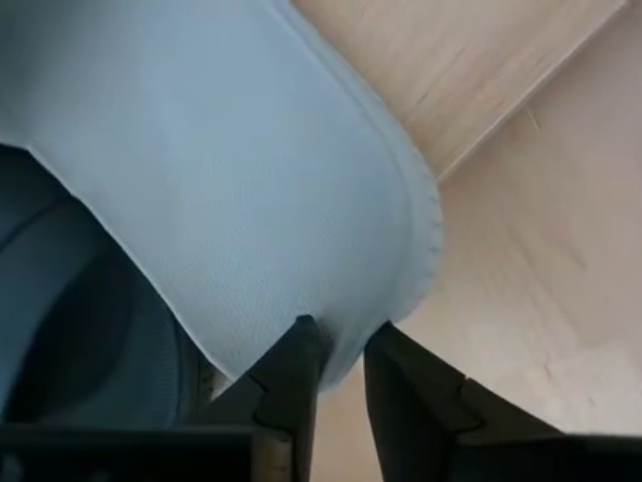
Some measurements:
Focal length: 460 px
<question>If the black slide at pixel (6, 309) tows the light grey rubber slide at pixel (187, 106) behind it, which way is the pair heading in the image, right or left?</question>
<answer>Left.</answer>
<question>Which of the light grey rubber slide at pixel (187, 106) or the black slide at pixel (6, 309) could be slid right, as the camera sees it, without getting any closer to the other?</question>
<answer>The light grey rubber slide.</answer>
<question>With y measured upward from the image's bottom edge, which of the light grey rubber slide at pixel (187, 106) or the black slide at pixel (6, 309) comes first when sorting by y ascending?</question>
<answer>The black slide.</answer>
<question>Cropping in from just one edge, from which edge, bottom or top, would the light grey rubber slide at pixel (187, 106) survive longer than the black slide at pixel (6, 309)?</question>
<answer>Bottom.</answer>
